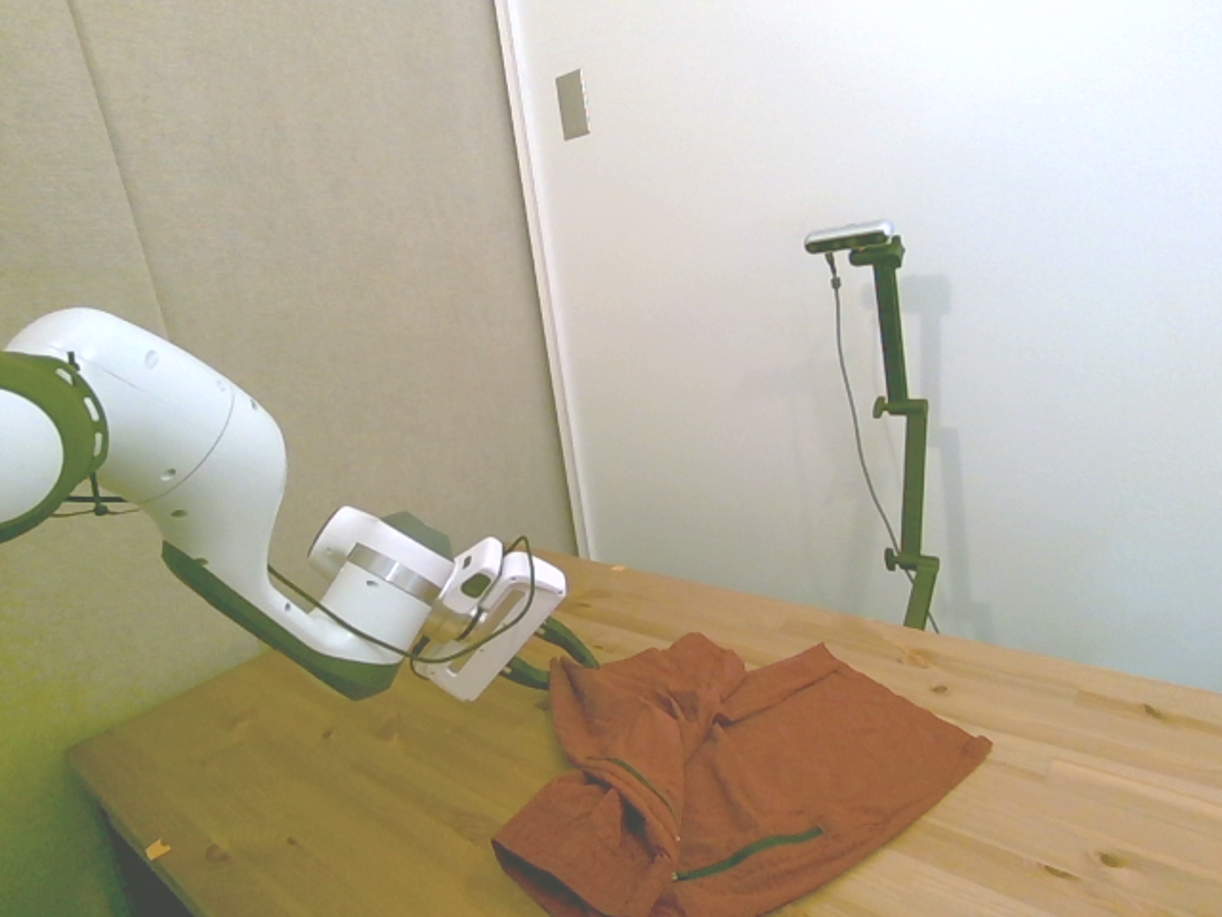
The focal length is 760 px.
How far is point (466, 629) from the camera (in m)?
0.832
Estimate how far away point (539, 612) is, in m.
0.841
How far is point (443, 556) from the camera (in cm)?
72.6
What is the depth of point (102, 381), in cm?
46.7
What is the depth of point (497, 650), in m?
0.860
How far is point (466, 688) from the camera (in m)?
0.880
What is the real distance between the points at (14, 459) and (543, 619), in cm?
55.7
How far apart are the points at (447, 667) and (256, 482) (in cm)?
39.1
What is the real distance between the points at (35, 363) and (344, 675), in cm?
36.4
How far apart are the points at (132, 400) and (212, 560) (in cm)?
14.0
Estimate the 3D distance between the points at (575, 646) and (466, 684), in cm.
13.5
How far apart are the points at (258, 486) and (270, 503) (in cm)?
2.0
